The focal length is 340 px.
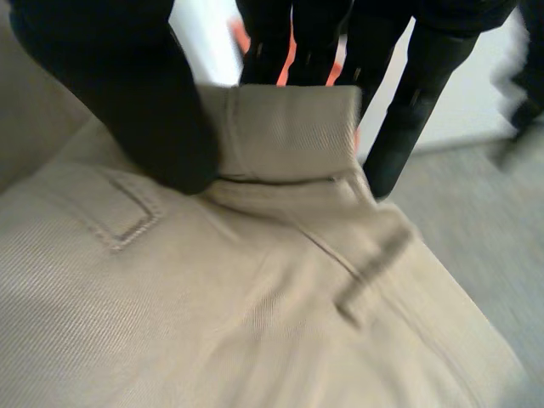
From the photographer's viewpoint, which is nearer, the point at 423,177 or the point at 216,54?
the point at 216,54

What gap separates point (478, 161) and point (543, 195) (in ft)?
0.48

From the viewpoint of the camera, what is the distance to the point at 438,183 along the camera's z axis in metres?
0.76

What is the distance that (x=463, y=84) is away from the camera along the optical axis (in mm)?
744

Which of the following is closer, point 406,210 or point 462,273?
point 462,273

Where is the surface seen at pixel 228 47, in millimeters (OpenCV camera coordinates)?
(-48, -181, 392)

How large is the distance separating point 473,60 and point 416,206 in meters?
0.33

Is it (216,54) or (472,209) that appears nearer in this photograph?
(216,54)

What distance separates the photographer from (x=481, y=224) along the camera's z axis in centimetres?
66.5

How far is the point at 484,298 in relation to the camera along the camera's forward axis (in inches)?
22.81

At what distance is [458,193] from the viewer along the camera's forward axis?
2.391 feet

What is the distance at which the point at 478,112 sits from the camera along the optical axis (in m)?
0.80

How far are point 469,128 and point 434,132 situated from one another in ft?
0.27

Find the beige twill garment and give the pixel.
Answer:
(255, 297)

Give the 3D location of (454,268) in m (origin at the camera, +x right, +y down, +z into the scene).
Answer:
(0.351, 0.127, 0.631)

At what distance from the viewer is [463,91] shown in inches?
29.77

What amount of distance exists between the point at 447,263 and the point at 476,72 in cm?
41.5

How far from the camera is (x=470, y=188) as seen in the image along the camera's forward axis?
2.381 feet
